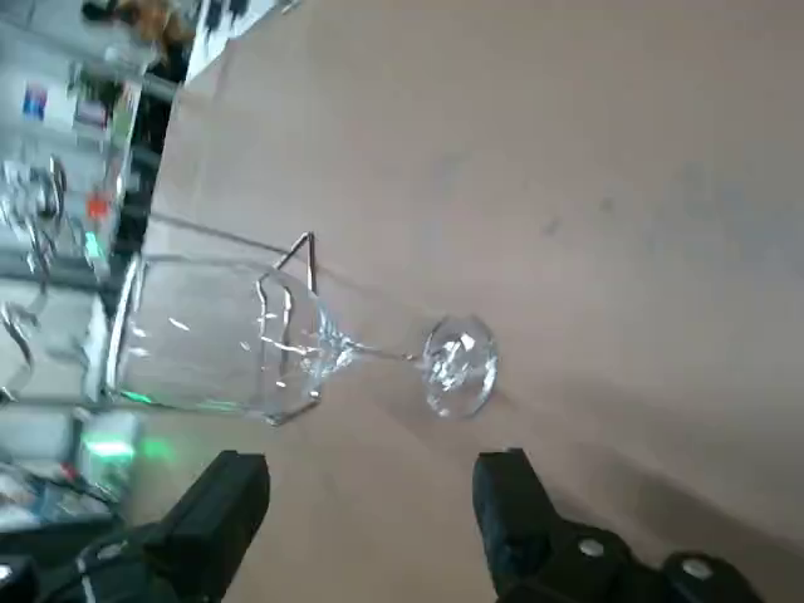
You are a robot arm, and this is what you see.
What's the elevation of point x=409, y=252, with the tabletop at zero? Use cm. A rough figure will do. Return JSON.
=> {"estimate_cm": 0}
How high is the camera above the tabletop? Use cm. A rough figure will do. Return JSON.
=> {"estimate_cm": 22}
